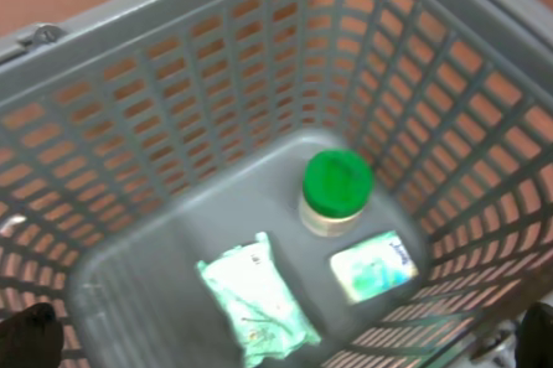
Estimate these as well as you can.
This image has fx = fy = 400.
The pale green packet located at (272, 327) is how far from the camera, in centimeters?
~38.3 cm
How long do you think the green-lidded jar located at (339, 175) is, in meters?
~0.092 m
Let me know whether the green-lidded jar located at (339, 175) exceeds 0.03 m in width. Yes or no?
yes
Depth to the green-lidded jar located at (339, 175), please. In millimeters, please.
~390 mm
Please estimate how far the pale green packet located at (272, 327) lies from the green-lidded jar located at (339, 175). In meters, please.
~0.159 m
